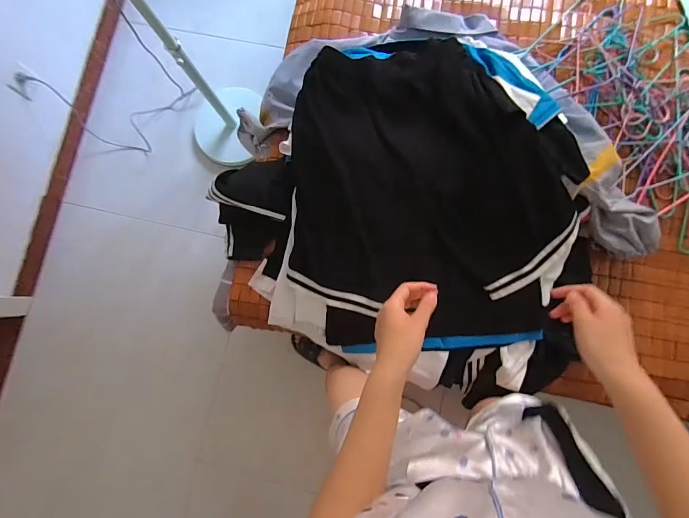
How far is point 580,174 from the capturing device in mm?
693

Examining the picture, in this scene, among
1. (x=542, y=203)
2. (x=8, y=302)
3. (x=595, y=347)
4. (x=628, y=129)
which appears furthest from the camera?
(x=8, y=302)

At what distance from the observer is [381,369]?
41.1 cm

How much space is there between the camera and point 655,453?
1.138 ft

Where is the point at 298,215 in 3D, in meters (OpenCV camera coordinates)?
(-0.101, -0.095, 0.785)

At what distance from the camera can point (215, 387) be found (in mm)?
1368

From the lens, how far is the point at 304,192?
2.526 ft

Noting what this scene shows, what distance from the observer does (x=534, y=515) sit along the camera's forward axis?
25.1 centimetres

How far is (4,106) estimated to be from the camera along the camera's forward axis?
117.3 cm

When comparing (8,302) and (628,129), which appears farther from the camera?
(8,302)

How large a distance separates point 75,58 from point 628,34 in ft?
5.86

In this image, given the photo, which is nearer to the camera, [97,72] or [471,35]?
[471,35]

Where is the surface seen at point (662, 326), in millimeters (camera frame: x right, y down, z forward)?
(718, 153, 803)

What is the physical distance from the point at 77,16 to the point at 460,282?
1655 mm

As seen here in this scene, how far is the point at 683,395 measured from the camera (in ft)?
2.59

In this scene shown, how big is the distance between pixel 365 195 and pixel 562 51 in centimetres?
60.5

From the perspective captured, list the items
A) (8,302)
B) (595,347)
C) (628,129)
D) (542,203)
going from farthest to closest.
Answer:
(8,302)
(628,129)
(542,203)
(595,347)

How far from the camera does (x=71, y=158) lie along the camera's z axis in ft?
4.76

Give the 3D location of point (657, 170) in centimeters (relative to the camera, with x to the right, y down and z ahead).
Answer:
(72.1, -20.3, 82.0)

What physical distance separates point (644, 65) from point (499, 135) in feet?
1.51

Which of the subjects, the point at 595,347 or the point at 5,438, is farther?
the point at 5,438

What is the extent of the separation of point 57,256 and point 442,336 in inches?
59.13

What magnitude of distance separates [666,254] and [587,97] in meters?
0.41
